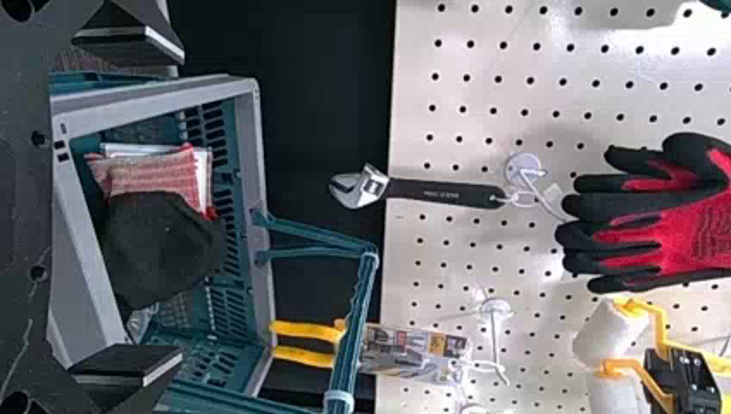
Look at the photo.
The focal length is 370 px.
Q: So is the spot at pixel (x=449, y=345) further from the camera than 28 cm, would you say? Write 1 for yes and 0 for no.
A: 1
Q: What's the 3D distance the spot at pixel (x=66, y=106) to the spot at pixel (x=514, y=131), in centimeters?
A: About 34.5 cm
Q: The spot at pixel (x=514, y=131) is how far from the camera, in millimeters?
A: About 365 mm
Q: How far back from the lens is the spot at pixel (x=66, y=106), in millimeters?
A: About 155 mm
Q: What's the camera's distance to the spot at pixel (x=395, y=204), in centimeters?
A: About 40.8 cm
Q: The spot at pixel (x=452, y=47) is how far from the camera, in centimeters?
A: About 34.5 cm
